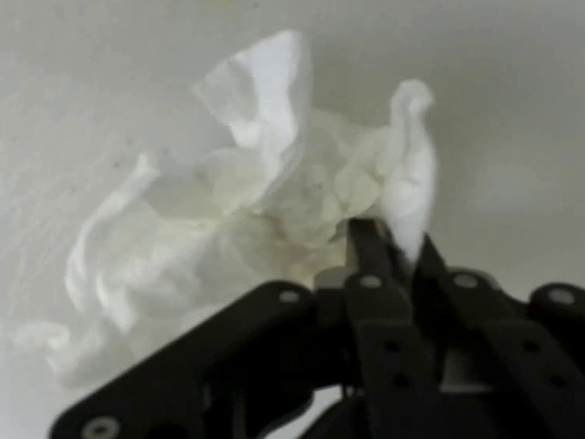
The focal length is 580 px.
In this image, the depth of the napkin @ (226, 223) is roughly 15.8 centimetres.
The spot at (20, 223) lies at roughly 16.7 centimetres from the camera.
The distance from the camera to the spot at (27, 4) is 13.3 centimetres.
